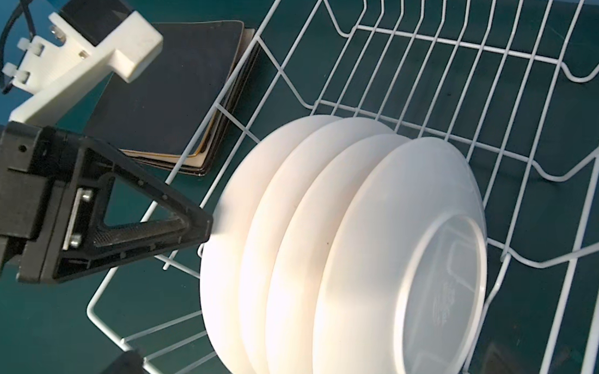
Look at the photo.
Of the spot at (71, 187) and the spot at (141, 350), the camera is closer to the spot at (71, 187).
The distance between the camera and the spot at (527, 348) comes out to 12.1 inches.
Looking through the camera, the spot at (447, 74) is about 15.8 inches away.
